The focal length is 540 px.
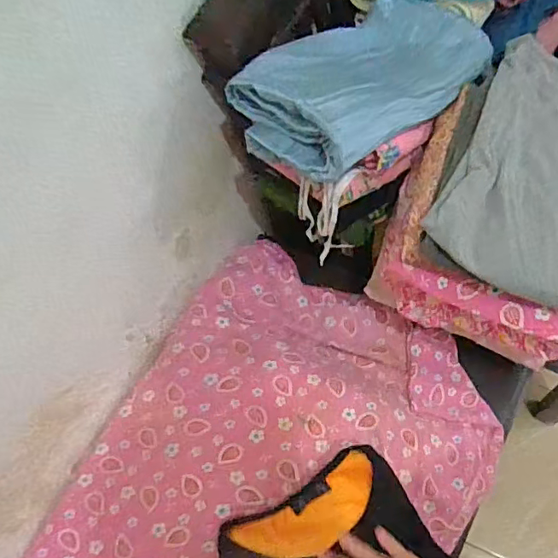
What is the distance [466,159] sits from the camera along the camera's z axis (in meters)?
0.584

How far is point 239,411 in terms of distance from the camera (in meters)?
0.695

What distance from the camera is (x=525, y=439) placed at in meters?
1.131

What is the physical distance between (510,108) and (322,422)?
431 mm

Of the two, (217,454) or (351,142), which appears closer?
(351,142)

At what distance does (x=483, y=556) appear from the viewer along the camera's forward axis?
0.995 meters

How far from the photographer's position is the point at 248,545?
56.5cm

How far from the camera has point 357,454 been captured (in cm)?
59.3

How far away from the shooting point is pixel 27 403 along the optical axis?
2.133ft

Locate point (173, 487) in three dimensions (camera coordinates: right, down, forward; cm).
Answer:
(-12.9, 26.1, 66.3)

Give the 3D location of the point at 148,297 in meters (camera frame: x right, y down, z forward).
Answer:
(-0.167, 0.031, 0.763)

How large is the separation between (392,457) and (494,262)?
0.921 ft

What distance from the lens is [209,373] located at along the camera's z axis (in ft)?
2.409

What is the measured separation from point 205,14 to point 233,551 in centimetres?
58.5

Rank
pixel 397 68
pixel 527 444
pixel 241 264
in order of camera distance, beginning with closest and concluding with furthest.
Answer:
pixel 397 68 → pixel 241 264 → pixel 527 444

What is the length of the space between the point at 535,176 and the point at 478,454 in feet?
1.218

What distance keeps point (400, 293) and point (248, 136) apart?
25.5 cm

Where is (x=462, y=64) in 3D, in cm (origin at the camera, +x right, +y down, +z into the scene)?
(22.5, -25.3, 67.2)

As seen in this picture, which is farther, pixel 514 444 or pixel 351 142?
pixel 514 444

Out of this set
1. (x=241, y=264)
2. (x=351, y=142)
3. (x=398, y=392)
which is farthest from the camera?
(x=241, y=264)

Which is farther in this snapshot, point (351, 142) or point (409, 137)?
point (409, 137)

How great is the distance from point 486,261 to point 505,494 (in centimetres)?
83.0

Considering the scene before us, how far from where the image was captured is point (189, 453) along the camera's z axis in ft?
2.237
